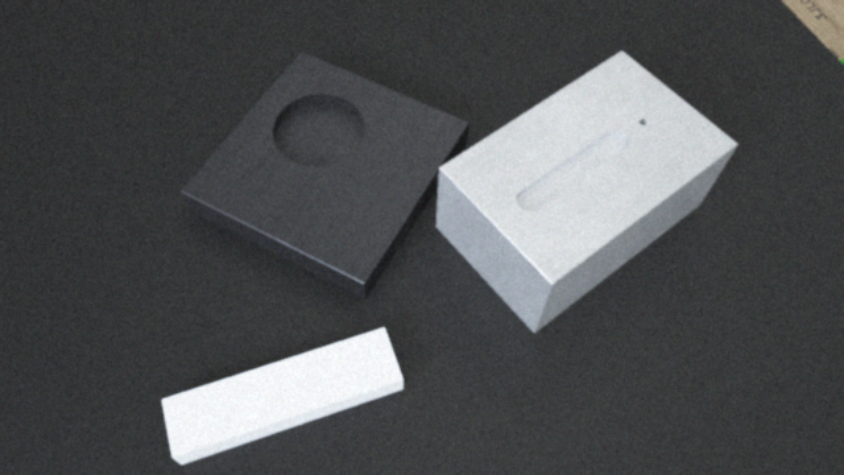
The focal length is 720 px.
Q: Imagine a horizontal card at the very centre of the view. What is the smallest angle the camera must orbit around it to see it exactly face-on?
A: 30 deg
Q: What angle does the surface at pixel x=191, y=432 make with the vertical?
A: 90 deg
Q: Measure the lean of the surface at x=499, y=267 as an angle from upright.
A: 0 deg
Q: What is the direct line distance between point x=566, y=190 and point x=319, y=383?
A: 0.15 metres
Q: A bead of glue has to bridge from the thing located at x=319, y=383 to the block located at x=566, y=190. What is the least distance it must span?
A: 0.06 metres
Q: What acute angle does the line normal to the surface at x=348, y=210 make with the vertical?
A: 0 deg
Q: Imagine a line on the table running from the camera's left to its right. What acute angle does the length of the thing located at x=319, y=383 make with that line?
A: 20 deg
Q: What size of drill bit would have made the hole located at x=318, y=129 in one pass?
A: 0.05 metres
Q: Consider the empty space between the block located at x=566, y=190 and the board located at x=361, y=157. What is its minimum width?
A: 0.01 metres
